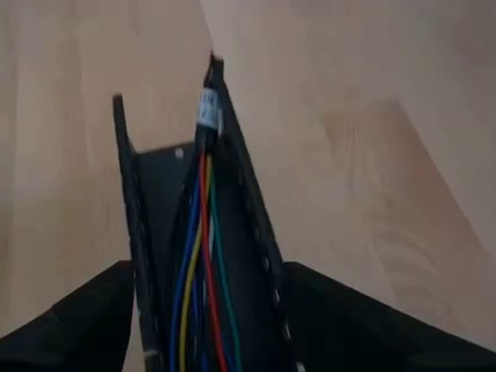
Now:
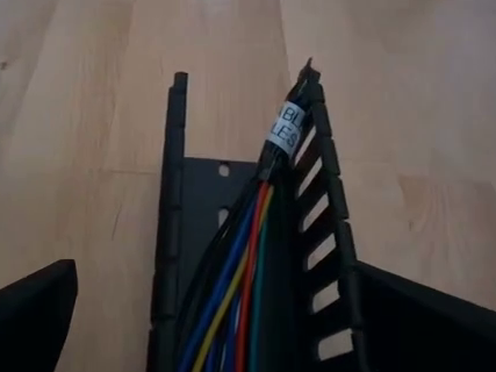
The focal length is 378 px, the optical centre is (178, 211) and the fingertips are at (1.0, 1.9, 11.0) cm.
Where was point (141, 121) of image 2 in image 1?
[107, 133]
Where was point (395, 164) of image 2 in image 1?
[317, 106]
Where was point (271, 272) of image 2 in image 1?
[227, 221]
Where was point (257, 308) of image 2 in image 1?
[221, 259]
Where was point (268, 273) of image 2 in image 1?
[225, 223]
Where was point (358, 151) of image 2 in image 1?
[284, 105]
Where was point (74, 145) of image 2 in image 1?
[63, 166]
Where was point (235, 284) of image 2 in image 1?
[197, 243]
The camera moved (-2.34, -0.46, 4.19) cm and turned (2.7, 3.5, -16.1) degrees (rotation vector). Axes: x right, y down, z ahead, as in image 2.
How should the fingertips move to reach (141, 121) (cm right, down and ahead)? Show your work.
Match in image 1: (107, 133)
Lens distortion: small
Without the rotation = (107, 133) rotated by (-2.7, -3.5, 16.1) degrees = (106, 131)
Shift in x = 106 − 141 = -35 px
Pixels from centre = 106 − 178 = -72 px
Depth = (focal length × move right − pixels from centre × move ahead) ÷ shift = (378 × (-2.34) − (-72) × 4.19) ÷ (-35) = (-884.52 − (-301.68)) ÷ (-35) = -582.84 ÷ (-35) = 16.7 cm
Right of the camera = (x − centre x) × depth ÷ focal length = (141 − 178) × 16.7 ÷ 378 = -1.6 cm
Down from the camera = (y − centre y) × depth ÷ focal length = (121 − 211) × 16.7 ÷ 378 = -4.0 cm
From the fingertips = (right, down, depth) − fingertips = (-1.6, -4.0, 16.7) − (1.0, 1.9, 11.0) = (-2.6, -5.9, 5.7) cm
Between the fingers? no
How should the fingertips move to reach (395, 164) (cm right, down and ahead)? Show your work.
Match in image 1: (317, 106)
Lens distortion: small
Without the rotation = (317, 106) rotated by (-2.7, -3.5, 16.1) degrees = (311, 165)
Shift in x = 311 − 395 = -84 px
Pixels from centre = 311 − 178 = 133 px
Depth = (focal length × move right − pixels from centre × move ahead) ÷ shift = (378 × (-2.34) − 133 × 4.19) ÷ (-84) = (-884.52 − 557.27) ÷ (-84) = -1441.79 ÷ (-84) = 17.2 cm
Right of the camera ≈ 10.1 cm
Down from the camera ≈ -2.2 cm
From the fingertips = (right, down, depth) − fingertips = (10.1, -2.2, 17.2) − (1.0, 1.9, 11.0) = (9.1, -4.1, 6.2) cm
Between the fingers? no
